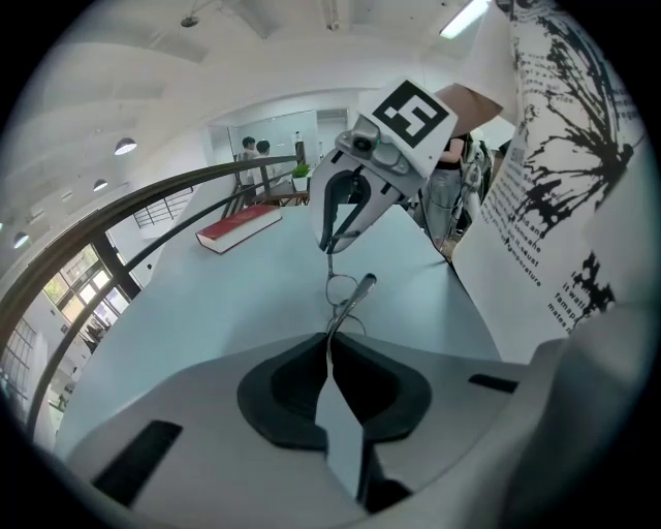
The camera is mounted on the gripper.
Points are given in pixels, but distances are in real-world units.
[INFO] direct distance point (300,158)–point (318,258): 127 inches
[INFO] direct distance point (317,265)–point (325,179): 8 inches
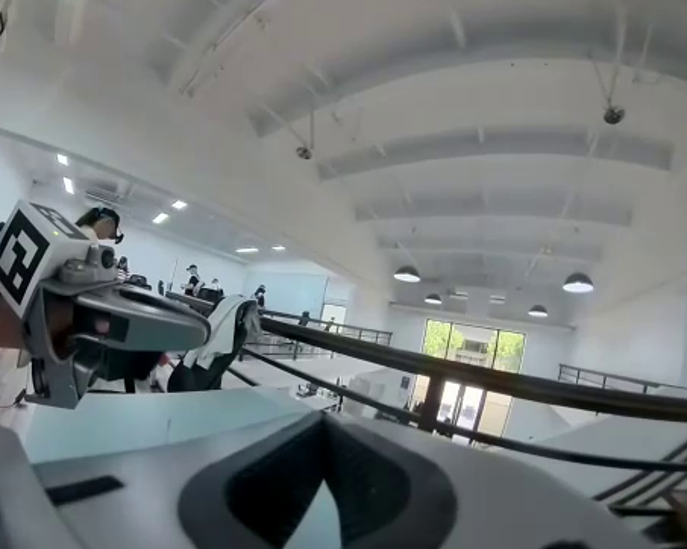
[INFO] direct distance point (440,343)–point (225,112): 283 inches
[INFO] direct distance point (419,331)–point (536,298): 140 inches
